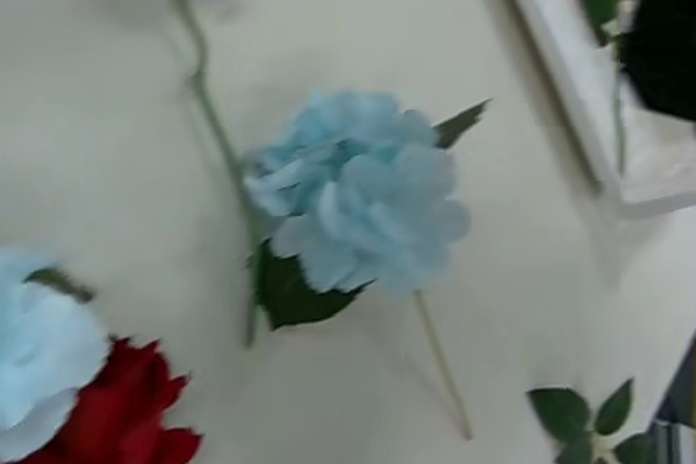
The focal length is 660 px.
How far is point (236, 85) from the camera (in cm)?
44.0
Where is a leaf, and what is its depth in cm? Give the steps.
Position in the image: (612, 414)
Edges: (596, 431), (633, 394)
Span in pixels = √((633 − 596)² + (431 − 394)²) = 52 px
Actual span ≈ 5.0 cm
Distance from the camera = focal length × actual span / span in pixels = 660 × 5.0 / 52 = 63.5 cm
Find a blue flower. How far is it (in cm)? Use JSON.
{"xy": [31, 358], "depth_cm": 23.9}
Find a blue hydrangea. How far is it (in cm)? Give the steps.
Position in the image: (353, 189)
Edges: (301, 264), (430, 126)
Span in pixels = √((430 − 301)² + (264 − 126)²) = 189 px
Actual span ≈ 10.7 cm
Distance from the camera = focal length × actual span / span in pixels = 660 × 10.7 / 189 = 37.4 cm
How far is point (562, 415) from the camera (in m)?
0.576
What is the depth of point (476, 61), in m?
0.641
